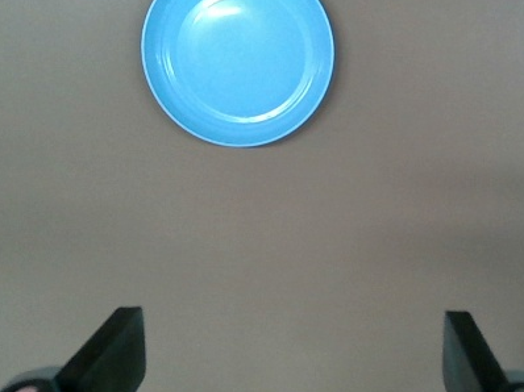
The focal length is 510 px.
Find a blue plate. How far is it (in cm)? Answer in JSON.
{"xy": [237, 33], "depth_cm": 54.1}
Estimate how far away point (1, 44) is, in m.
0.543
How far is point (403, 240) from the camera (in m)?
0.591
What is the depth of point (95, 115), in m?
0.559
